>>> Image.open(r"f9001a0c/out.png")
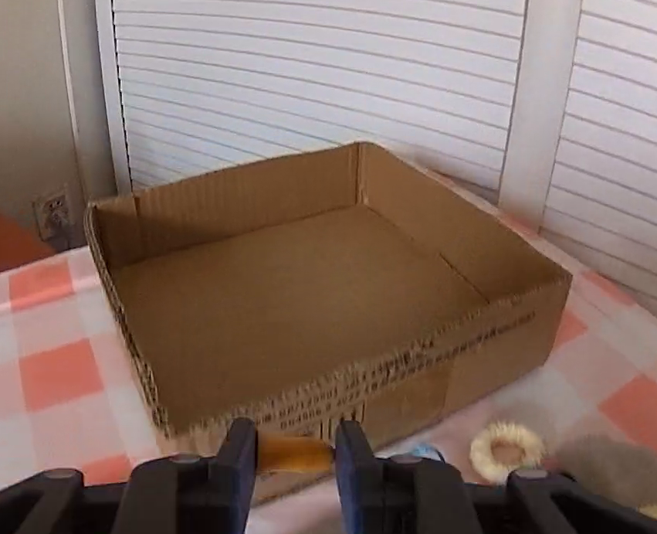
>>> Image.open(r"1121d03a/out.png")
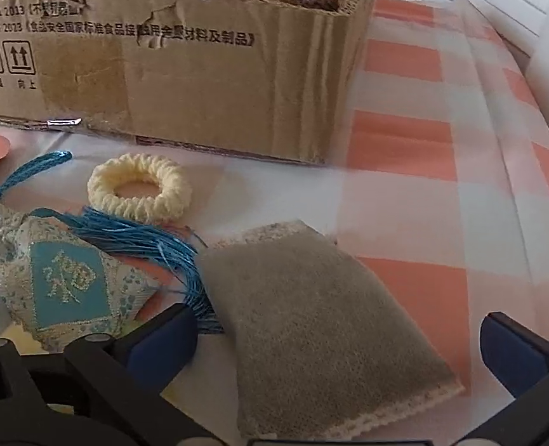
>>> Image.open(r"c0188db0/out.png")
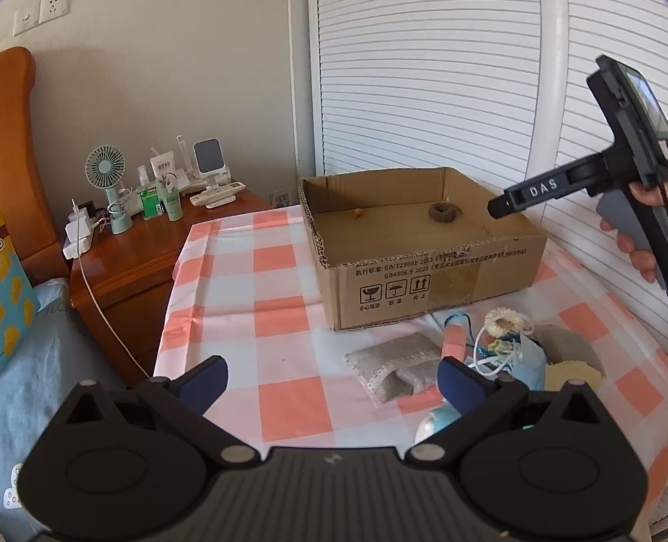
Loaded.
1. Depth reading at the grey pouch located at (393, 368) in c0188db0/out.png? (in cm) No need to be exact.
About 24 cm.
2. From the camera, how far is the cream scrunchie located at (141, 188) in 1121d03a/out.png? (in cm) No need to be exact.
About 21 cm.
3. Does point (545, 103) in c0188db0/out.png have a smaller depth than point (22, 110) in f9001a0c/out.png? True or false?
True.
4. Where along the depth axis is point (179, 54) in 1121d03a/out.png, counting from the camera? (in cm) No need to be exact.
About 19 cm.
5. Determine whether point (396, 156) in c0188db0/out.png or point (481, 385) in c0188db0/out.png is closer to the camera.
Point (481, 385) in c0188db0/out.png.
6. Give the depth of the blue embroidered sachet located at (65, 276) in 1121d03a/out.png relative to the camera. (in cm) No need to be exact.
About 15 cm.
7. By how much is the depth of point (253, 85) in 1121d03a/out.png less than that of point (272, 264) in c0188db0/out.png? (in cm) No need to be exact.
22 cm.
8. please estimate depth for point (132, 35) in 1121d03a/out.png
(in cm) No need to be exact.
About 19 cm.
